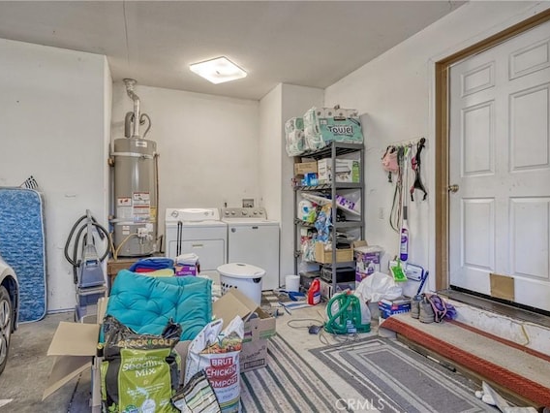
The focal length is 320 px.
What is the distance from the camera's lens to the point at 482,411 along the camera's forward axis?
171 cm

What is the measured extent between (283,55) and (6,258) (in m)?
3.26

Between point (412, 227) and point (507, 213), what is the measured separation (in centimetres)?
78

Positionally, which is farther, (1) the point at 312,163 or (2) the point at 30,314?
(1) the point at 312,163

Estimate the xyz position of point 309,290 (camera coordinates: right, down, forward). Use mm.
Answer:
(384, 940, 3593)

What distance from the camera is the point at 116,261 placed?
11.2 ft

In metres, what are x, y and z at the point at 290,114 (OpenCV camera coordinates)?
(0.21, -1.19, 4.17)

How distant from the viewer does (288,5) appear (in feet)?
8.11

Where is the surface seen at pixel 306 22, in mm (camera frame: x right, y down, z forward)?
(267, -1562, 2731)

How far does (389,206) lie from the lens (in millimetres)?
3239

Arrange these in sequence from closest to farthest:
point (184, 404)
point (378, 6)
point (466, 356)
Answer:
point (184, 404) < point (466, 356) < point (378, 6)

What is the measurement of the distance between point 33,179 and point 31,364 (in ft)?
5.73

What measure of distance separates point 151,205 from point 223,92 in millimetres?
1859

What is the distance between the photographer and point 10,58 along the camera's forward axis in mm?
2987

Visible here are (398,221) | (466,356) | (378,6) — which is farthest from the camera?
(398,221)

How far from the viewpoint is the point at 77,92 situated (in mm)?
3204

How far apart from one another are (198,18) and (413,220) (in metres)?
2.57

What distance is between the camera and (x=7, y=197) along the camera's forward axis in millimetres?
2831

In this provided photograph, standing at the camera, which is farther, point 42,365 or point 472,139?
point 472,139

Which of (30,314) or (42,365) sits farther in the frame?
(30,314)

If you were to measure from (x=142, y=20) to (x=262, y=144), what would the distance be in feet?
7.59

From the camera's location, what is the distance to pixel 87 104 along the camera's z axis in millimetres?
3229

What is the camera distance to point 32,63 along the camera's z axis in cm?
305
